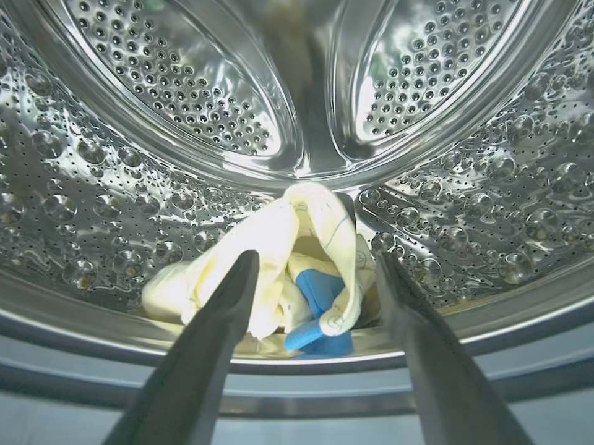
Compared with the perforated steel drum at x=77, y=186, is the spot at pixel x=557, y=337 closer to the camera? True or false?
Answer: True.
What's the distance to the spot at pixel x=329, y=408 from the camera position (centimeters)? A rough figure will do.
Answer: 18 centimeters.
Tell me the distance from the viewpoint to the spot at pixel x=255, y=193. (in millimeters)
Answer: 425 millimeters.
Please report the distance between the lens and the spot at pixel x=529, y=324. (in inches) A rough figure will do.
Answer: 5 inches.
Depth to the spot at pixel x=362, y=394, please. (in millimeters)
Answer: 181 millimeters.
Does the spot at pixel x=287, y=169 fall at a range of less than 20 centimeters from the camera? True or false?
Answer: False.
